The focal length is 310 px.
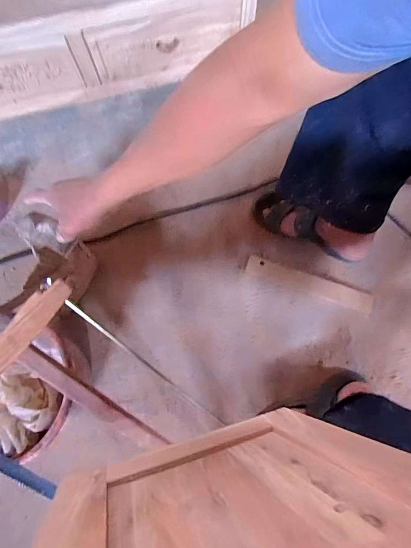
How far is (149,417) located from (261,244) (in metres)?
0.44

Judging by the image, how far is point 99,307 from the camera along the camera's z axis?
66.1cm

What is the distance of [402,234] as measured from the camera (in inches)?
28.95

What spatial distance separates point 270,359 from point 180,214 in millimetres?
395

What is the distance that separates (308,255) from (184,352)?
1.164ft

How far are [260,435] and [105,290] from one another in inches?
16.63

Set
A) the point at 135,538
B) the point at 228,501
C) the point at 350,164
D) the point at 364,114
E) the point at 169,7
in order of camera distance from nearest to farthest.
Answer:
the point at 135,538 → the point at 228,501 → the point at 364,114 → the point at 350,164 → the point at 169,7

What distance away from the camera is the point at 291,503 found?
27.0 centimetres

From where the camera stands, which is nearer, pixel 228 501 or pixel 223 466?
pixel 228 501

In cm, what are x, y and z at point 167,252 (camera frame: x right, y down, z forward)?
(-9.0, -5.1, 73.6)

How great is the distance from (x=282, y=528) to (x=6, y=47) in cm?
89.7

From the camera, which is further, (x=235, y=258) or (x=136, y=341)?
(x=235, y=258)

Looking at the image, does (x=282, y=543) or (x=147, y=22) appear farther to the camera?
(x=147, y=22)

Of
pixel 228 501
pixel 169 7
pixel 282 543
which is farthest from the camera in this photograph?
pixel 169 7

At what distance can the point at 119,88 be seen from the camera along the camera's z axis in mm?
802

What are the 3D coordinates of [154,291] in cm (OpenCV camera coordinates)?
(-11.4, 3.8, 70.2)

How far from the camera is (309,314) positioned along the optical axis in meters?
0.69

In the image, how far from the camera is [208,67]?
0.28m

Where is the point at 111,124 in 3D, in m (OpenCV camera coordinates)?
(-0.259, -0.414, 0.862)

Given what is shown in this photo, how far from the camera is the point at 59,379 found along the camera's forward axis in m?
0.46

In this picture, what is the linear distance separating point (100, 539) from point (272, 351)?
1.514ft

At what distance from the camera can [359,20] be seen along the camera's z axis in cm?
19.4

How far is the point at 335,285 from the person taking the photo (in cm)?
70.5
